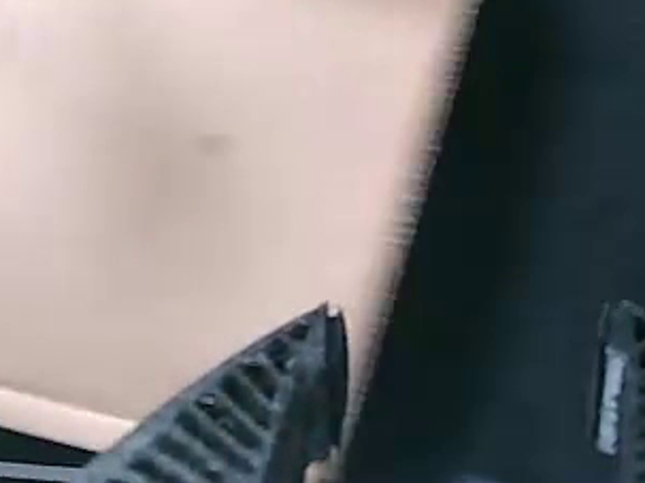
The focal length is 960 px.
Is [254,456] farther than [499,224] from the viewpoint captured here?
No

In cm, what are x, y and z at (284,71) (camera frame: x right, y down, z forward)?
(-0.9, -4.2, 23.6)

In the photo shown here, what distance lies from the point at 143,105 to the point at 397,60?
62 mm

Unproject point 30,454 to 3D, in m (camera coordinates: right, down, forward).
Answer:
(-0.063, 0.046, 0.223)

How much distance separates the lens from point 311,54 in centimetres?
23.6

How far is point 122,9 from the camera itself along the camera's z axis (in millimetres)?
243

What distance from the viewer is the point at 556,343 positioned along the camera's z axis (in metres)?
0.218

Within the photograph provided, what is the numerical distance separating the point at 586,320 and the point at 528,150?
43 mm

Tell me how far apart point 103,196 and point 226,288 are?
0.037 m

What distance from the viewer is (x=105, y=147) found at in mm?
235

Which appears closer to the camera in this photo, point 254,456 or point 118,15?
point 254,456

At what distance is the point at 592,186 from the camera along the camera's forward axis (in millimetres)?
226

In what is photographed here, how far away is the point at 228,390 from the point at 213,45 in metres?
0.140

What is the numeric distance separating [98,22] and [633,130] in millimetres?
134

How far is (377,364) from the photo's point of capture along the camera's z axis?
22.0 cm

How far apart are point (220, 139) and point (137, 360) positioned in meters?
0.055

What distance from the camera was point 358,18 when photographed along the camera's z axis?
0.237m

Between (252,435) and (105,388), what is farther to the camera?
(105,388)

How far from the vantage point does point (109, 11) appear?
0.243 m

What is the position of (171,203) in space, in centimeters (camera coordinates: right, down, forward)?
(-3.5, -0.9, 23.1)

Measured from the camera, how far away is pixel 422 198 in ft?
0.748
